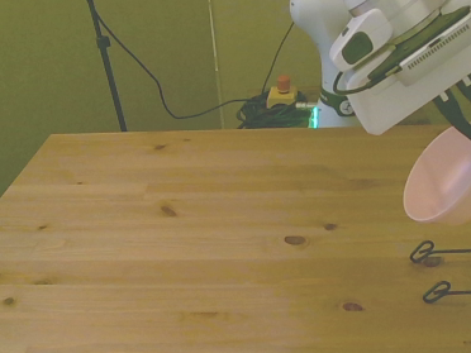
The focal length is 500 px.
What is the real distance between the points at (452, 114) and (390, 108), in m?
0.067
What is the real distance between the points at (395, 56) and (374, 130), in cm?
8.0
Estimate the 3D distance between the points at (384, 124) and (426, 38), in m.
0.095
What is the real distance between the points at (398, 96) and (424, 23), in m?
0.077
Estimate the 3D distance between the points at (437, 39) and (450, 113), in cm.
8.0
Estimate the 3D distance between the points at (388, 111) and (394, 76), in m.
0.037
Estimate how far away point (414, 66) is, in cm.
50.6
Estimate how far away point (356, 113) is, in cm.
52.4
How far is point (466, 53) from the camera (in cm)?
49.8
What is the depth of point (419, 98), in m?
0.517
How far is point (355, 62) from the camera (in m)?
0.494
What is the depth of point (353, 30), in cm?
49.1
